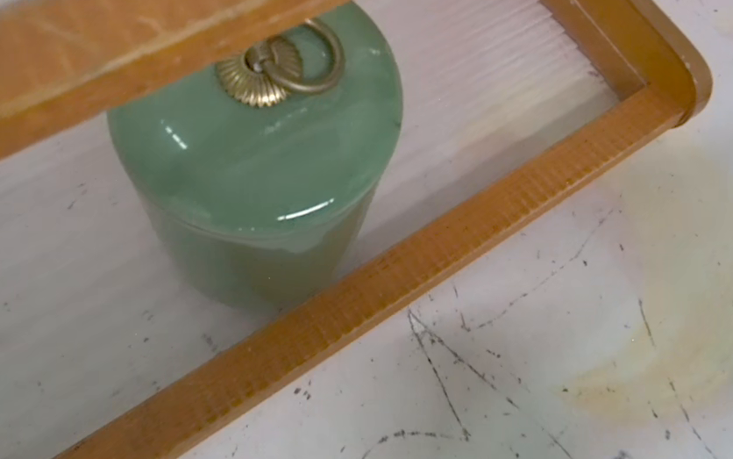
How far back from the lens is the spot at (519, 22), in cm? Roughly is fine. 30 cm from the camera.
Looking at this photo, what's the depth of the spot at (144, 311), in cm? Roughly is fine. Estimated at 23 cm.
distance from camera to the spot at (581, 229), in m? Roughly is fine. Approximately 0.28 m.
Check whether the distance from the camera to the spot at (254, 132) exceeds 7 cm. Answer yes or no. Yes.
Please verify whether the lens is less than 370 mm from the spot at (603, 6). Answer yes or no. Yes.
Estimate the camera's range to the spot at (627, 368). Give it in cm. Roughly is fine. Looks like 26 cm.
